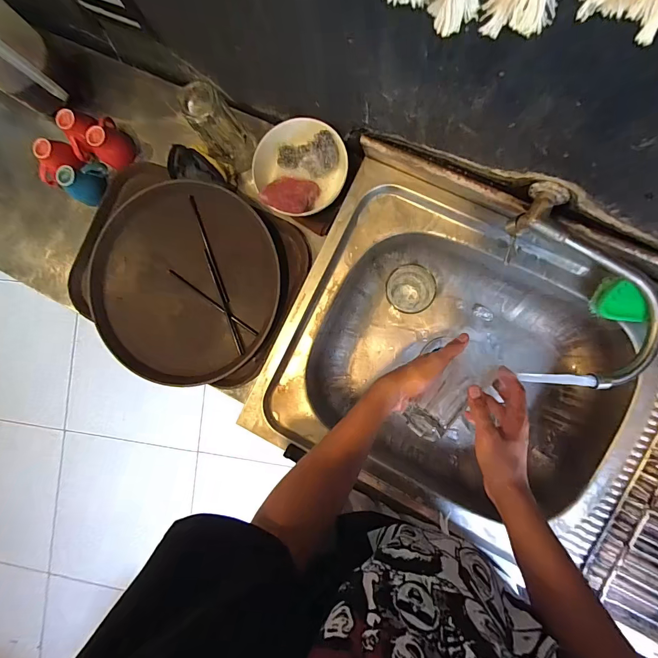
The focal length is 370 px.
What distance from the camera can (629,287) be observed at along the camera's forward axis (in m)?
0.500

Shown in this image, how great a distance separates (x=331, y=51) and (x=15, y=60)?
1.694 ft

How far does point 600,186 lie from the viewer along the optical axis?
1.351 feet

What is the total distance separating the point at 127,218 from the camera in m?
0.671

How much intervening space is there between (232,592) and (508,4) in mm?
396

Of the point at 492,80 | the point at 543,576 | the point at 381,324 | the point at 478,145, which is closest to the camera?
the point at 492,80

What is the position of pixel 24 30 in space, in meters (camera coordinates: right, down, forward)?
(-0.500, -0.491, 0.603)

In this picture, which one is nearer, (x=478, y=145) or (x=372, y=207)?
(x=478, y=145)

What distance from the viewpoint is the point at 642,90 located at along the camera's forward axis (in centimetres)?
28.8

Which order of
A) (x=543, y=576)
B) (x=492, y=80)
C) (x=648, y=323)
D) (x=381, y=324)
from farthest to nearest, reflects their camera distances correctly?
(x=381, y=324) > (x=648, y=323) > (x=543, y=576) > (x=492, y=80)

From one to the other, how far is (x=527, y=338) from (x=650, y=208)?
31.6cm

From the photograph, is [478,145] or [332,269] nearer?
[478,145]

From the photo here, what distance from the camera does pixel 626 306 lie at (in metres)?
0.506

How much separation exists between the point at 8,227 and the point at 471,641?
99.7 centimetres

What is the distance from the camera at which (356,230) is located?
60.7 cm

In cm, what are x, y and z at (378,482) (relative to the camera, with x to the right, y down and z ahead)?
(8.0, 24.9, 60.2)

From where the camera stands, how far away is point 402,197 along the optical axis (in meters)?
0.584

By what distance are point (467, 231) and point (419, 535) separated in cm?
43.6

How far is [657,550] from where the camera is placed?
529mm

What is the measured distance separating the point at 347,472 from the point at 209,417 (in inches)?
48.11

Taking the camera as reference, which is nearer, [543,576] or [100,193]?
[543,576]

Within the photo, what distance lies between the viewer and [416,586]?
30.4 cm

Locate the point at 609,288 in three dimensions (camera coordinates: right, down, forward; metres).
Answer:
(0.384, -0.055, 0.509)
